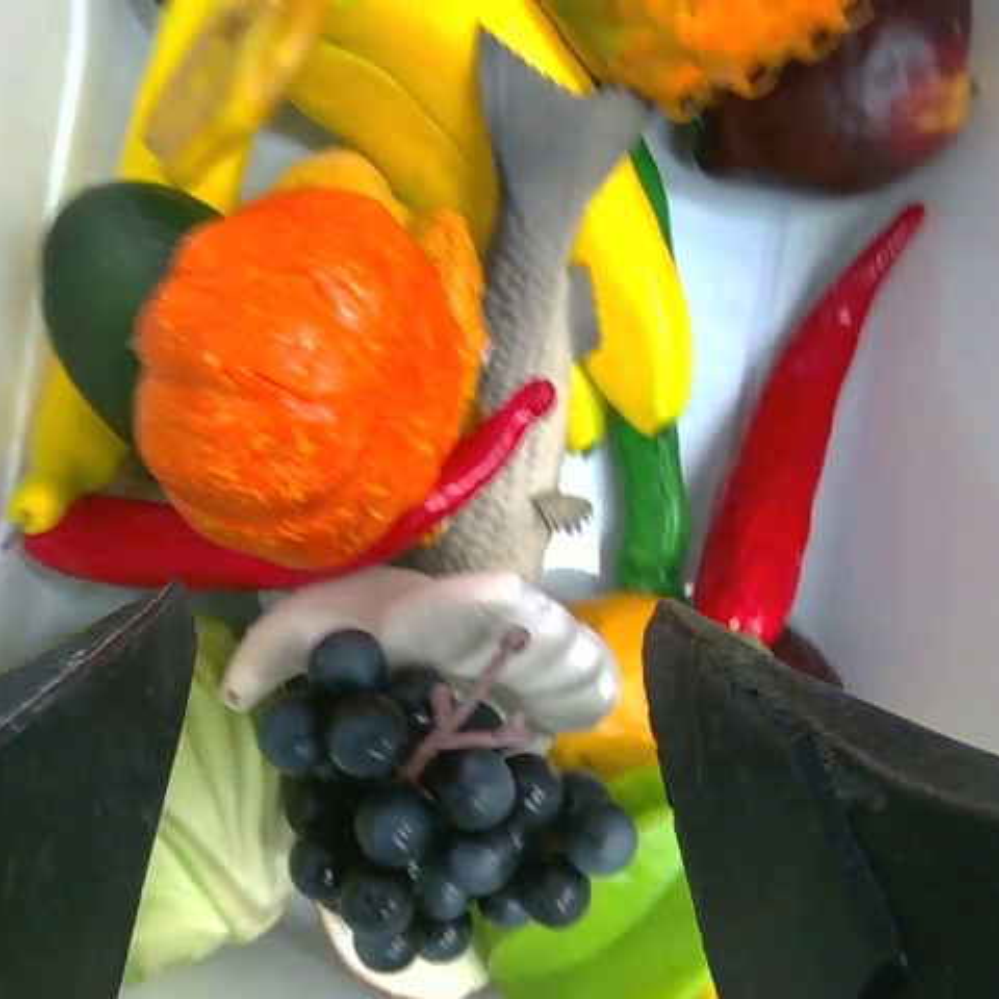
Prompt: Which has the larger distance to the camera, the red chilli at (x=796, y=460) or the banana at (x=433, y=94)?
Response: the red chilli

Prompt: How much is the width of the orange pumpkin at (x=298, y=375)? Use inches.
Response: 2.8 in

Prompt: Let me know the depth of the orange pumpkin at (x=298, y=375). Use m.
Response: 0.167 m

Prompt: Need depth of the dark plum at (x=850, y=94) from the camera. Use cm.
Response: 25.6 cm

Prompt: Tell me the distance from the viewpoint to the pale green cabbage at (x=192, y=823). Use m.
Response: 0.220 m

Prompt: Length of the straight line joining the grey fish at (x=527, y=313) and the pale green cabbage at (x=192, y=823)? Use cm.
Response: 16.0 cm

